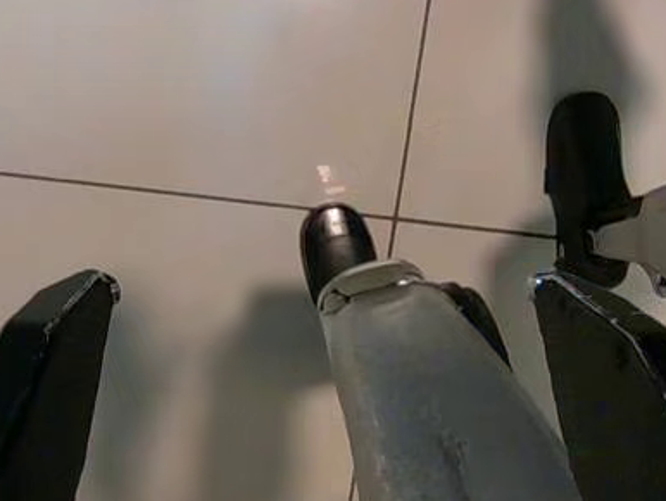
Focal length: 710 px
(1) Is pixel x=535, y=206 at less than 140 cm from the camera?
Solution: Yes
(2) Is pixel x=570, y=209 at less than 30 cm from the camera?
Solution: No
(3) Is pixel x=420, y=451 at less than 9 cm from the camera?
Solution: No
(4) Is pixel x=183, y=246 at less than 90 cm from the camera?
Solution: Yes
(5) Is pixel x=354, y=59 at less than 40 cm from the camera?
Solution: No
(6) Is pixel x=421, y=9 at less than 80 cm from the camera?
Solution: Yes
